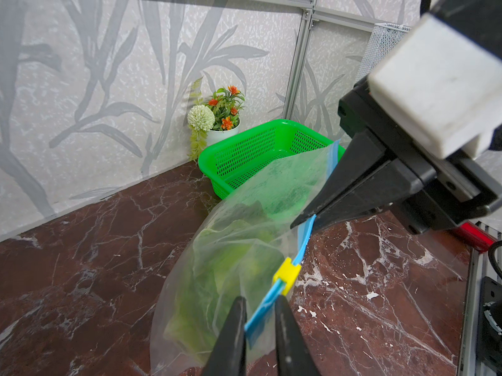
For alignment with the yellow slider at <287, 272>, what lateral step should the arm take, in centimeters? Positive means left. -1.2
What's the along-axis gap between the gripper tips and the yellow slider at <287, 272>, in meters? 0.013
